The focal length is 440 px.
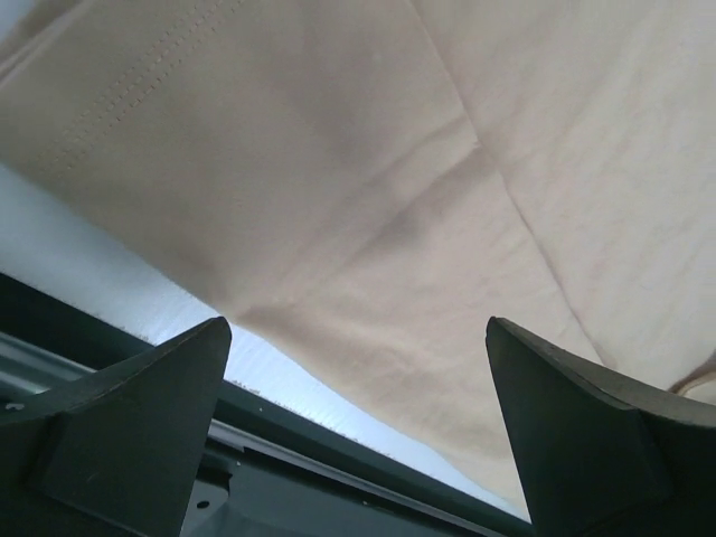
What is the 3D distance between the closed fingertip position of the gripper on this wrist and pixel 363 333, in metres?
0.050

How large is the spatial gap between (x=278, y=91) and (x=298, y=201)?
0.038 meters

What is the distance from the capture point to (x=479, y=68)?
150mm

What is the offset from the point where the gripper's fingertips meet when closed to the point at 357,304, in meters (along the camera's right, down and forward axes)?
(0.003, -0.004, 0.038)

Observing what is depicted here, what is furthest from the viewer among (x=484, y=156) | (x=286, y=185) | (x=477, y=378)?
(x=477, y=378)

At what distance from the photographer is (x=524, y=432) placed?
11.5 cm

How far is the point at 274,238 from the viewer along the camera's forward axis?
159 millimetres

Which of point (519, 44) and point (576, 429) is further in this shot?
point (519, 44)

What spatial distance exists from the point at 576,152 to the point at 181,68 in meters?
0.157

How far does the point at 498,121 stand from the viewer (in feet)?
0.539

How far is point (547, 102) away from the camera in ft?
0.545

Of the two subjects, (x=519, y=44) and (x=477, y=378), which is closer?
(x=519, y=44)

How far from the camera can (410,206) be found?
0.557 feet

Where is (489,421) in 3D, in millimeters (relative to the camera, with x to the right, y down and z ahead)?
(85, 92, 271)

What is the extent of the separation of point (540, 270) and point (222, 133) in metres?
0.163

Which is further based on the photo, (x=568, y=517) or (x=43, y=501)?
(x=568, y=517)

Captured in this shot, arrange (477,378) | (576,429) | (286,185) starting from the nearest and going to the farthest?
(576,429), (286,185), (477,378)

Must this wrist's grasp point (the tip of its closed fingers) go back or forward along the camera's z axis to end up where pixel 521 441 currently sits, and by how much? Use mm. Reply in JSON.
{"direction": "back", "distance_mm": 33}

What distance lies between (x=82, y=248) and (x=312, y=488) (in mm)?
188

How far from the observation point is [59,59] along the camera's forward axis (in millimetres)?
109

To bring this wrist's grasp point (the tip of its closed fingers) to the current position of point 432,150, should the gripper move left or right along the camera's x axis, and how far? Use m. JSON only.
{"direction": "right", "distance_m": 0.030}

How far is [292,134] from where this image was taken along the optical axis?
13.9 centimetres

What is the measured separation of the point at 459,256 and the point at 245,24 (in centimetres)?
12.4

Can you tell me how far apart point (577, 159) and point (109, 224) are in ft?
0.603

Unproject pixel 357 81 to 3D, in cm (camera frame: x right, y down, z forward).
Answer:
(0.1, -6.1, 13.7)

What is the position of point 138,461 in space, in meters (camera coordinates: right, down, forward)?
(-0.045, 0.039, 0.090)

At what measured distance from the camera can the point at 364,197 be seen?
161 mm
